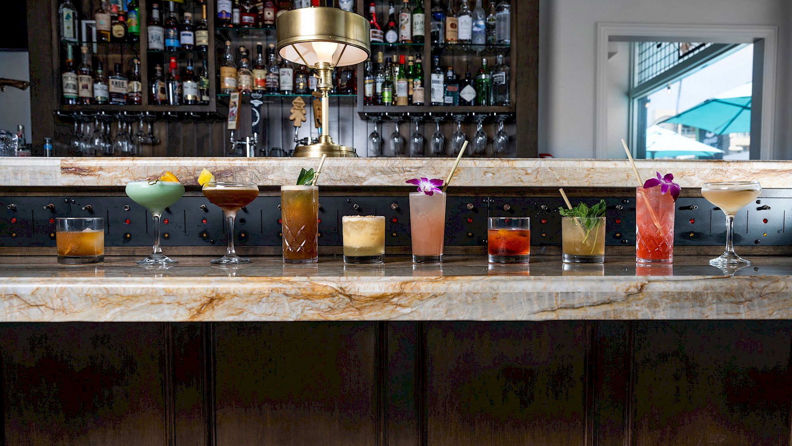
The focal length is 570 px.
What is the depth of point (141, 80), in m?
2.559
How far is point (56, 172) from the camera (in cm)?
122.6
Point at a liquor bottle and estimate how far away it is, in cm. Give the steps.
Location: (69, 79)
Endpoints: (69, 44), (69, 105)
Apparent size = 105 − 44 = 61 px
Actual size ≈ 27.3 cm
Distance from the camera = focal length × actual size ÷ apparent size = 570 × 27.3 ÷ 61 = 255.1 cm
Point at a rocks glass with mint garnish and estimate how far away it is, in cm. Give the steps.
Location: (583, 233)
Endpoints: (581, 263), (584, 203)
Apparent size = √((584 − 581)² + (263 − 203)²) = 60 px
Actual size ≈ 10.9 cm
Distance from the camera = focal length × actual size ÷ apparent size = 570 × 10.9 ÷ 60 = 103.5 cm
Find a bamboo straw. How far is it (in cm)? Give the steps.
Location: (454, 167)
Endpoints: (442, 192), (466, 140)
Apparent size = √((466 − 442)² + (192 − 140)²) = 57 px
Actual size ≈ 10.5 cm
Distance from the camera = focal length × actual size ÷ apparent size = 570 × 10.5 ÷ 57 = 105.0 cm
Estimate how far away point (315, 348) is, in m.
1.005
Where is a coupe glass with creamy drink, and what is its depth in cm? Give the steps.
Location: (730, 207)
Endpoints: (728, 265), (732, 181)
Apparent size = √((732 − 728)² + (265 − 181)²) = 84 px
Actual size ≈ 15.1 cm
Distance from the camera = focal length × actual size ÷ apparent size = 570 × 15.1 ÷ 84 = 102.5 cm
